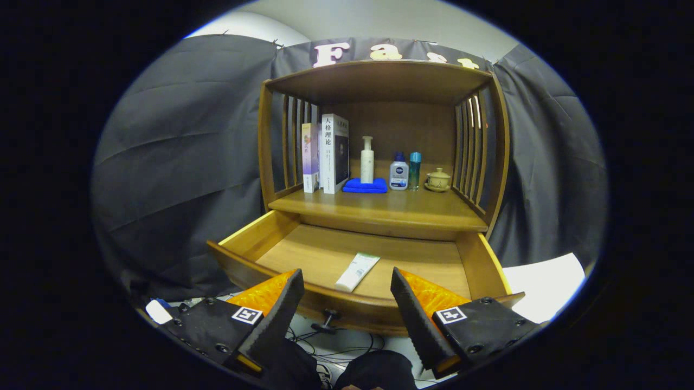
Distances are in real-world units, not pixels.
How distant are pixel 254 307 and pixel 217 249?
0.770 ft

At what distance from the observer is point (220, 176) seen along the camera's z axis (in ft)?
2.442

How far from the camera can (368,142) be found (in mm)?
553

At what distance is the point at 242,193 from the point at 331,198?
670mm

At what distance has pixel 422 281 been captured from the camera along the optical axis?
0.115 m

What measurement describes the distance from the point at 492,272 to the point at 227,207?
3.572 ft

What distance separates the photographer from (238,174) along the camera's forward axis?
822mm

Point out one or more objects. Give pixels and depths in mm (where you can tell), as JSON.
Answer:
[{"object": "knob", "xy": [328, 319]}, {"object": "lidded cup", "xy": [438, 179], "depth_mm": 529}, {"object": "wooden cabinet", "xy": [380, 162], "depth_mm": 658}, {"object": "blue cloth", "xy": [359, 187], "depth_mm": 534}, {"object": "table", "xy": [380, 208], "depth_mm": 401}]

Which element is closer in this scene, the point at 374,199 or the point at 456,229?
the point at 456,229

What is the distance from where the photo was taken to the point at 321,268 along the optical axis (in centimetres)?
35.2

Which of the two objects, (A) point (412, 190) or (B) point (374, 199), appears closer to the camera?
(B) point (374, 199)

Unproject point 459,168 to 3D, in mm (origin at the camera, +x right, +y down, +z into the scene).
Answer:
(380, -136, 537)

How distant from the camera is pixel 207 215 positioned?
697 millimetres

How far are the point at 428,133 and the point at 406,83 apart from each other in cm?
25.8

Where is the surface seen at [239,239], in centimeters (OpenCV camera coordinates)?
(-23.6, 9.1, 31.4)

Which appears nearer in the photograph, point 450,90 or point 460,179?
point 450,90

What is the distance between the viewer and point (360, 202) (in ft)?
1.464

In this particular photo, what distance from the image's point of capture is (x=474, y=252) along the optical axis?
29.0cm
